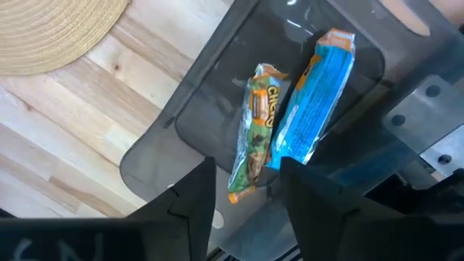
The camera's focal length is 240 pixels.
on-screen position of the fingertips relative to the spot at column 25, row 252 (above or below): Above
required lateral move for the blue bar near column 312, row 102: Right
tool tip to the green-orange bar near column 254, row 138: 3 inches
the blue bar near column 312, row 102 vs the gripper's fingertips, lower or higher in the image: Higher
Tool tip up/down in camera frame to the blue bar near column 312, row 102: Up
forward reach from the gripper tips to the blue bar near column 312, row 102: 3 inches
